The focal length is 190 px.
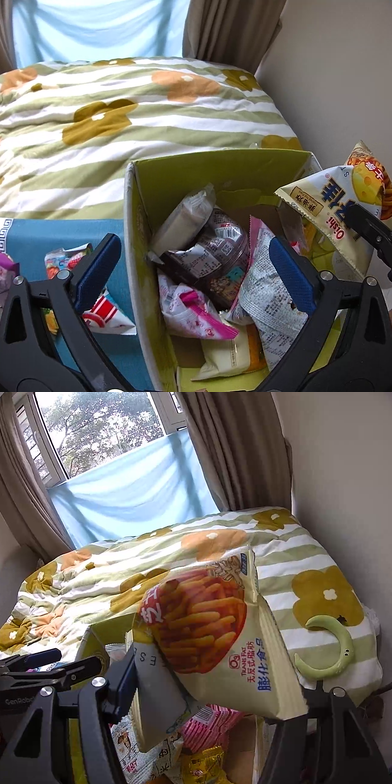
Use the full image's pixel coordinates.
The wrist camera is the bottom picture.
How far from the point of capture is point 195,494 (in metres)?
1.244

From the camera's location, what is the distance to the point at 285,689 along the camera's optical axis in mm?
62

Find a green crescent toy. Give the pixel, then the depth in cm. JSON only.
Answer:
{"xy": [345, 642], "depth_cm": 36.9}

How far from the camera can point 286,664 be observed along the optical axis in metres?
0.070

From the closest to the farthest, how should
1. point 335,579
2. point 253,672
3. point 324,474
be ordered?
1. point 253,672
2. point 335,579
3. point 324,474

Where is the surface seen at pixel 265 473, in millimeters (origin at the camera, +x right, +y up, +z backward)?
(439, 725, -986)

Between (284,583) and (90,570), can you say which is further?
(90,570)

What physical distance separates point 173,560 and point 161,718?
2.496ft

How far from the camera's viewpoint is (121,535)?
140.3cm

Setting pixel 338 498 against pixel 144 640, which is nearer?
pixel 144 640

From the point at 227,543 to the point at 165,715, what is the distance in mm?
770

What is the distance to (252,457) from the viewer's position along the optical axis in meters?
0.931

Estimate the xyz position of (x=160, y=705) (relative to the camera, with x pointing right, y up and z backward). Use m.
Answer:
(-0.019, -0.064, -0.088)

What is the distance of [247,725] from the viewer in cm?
20.0

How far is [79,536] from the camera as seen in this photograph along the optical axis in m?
1.380

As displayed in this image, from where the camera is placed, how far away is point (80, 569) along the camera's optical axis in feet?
3.311

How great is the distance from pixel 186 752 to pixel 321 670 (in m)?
0.374

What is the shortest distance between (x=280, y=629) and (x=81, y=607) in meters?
0.888
